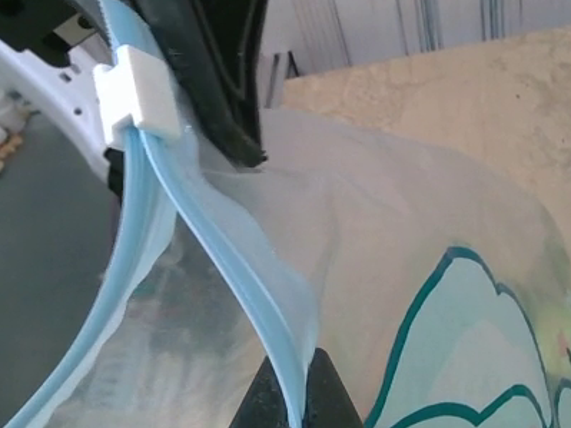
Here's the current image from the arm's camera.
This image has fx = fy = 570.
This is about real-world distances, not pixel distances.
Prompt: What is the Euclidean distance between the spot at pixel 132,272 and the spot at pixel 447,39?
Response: About 0.672 m apart.

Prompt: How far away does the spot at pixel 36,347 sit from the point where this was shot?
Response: I'd estimate 0.517 m.

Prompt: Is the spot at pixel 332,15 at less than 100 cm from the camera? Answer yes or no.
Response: Yes

